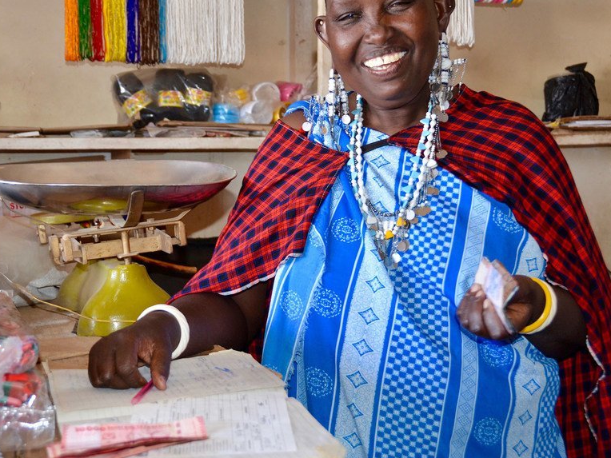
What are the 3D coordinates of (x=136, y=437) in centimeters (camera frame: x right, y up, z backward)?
(-15, -19, -66)

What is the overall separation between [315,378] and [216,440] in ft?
2.03

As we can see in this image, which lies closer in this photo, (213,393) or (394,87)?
(213,393)

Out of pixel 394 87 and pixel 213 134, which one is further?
pixel 213 134

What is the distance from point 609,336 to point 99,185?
916 mm

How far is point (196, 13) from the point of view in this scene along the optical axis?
6.39 ft

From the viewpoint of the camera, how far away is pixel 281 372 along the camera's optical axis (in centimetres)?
130

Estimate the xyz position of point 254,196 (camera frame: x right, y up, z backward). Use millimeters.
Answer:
(-100, 64, -1445)

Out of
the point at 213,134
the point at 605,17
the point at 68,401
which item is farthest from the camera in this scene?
the point at 605,17

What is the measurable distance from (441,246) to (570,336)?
0.82 feet

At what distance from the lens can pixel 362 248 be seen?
4.18 feet

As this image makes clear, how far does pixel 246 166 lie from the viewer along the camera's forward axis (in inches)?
98.0

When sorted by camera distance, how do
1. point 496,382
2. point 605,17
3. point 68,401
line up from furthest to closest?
point 605,17 → point 496,382 → point 68,401

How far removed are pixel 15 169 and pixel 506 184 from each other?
0.97 meters

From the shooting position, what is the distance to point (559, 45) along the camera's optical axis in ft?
8.58

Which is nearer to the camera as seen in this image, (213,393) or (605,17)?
(213,393)

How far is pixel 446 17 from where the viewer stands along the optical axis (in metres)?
1.37

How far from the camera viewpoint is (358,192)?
1317 mm

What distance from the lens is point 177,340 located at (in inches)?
41.6

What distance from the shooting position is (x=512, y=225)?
4.19 ft

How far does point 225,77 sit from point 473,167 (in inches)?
43.7

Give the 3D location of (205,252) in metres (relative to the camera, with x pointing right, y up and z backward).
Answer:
(-0.32, -0.08, -2.37)

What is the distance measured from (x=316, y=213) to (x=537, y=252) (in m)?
0.38
